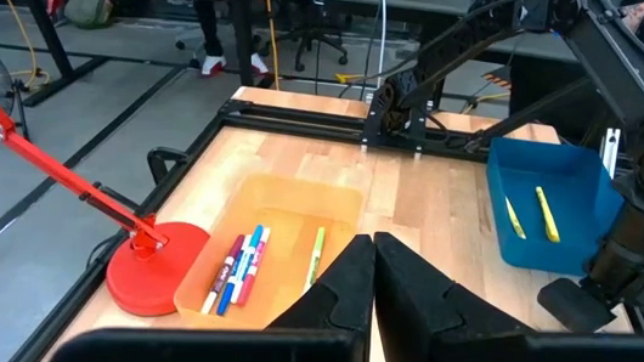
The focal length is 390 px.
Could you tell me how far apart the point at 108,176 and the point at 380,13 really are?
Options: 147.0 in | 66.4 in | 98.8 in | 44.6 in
66.4 in
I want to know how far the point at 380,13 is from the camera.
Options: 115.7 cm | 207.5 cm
115.7 cm
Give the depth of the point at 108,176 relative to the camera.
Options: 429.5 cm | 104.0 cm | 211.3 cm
211.3 cm
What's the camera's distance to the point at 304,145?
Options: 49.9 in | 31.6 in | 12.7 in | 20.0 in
31.6 in
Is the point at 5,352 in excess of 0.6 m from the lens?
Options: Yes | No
Yes
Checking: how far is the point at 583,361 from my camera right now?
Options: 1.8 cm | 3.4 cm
3.4 cm
